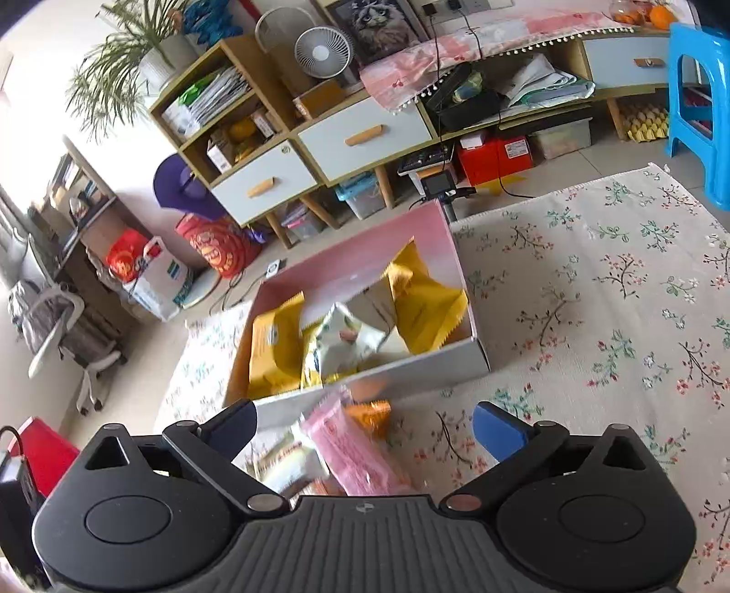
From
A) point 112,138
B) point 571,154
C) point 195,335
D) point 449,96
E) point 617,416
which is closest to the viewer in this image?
point 617,416

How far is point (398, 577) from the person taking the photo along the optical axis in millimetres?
38

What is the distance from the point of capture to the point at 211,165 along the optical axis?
1.060m

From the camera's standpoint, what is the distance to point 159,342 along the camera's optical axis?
1517 mm

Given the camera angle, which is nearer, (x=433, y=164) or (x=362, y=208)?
(x=433, y=164)

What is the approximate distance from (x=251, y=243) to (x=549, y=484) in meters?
1.503

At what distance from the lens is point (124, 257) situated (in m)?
1.317

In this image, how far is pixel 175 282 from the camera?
153.4 centimetres

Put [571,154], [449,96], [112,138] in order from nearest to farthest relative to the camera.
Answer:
[449,96] < [571,154] < [112,138]

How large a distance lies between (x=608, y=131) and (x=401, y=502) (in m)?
1.350

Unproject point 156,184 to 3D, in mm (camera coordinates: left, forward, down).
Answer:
(811, 1051, -533)

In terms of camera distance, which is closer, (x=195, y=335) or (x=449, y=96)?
(x=195, y=335)

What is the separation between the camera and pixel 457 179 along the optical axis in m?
1.004

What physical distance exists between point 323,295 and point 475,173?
2.602ft

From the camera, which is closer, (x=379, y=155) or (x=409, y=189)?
(x=379, y=155)

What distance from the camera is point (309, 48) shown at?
30.85 inches

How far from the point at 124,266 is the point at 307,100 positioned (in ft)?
3.874

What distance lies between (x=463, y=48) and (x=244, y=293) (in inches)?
45.60

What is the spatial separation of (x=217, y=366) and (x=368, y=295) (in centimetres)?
30.1

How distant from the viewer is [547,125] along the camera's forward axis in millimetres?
788

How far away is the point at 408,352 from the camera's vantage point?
0.853ft

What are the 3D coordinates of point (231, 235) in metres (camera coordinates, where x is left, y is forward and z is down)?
(0.575, 1.339, -0.375)

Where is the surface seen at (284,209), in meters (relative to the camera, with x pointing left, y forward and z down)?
(0.306, 1.193, -0.424)
